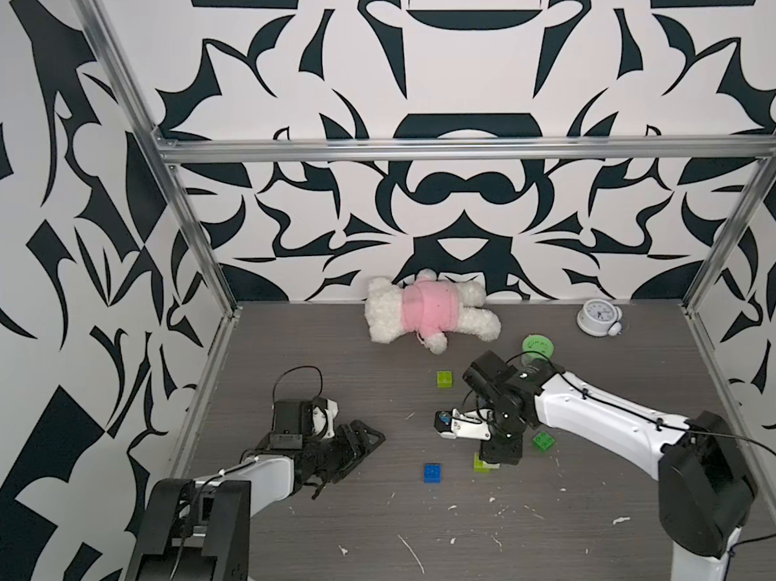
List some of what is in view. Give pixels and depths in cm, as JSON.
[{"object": "green lego brick", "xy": [542, 442], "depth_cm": 96.8}, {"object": "white alarm clock", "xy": [596, 316], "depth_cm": 115.9}, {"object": "white plush teddy pink shirt", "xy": [431, 309], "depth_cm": 109.6}]
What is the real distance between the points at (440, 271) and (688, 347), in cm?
63.4
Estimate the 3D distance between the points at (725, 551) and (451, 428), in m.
0.405
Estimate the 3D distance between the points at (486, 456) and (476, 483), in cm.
15.8
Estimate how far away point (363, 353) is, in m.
1.126
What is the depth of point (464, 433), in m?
0.811
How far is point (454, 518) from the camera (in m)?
0.892
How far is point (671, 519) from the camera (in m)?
0.521
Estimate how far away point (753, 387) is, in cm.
104.3
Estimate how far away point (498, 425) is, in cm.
76.1
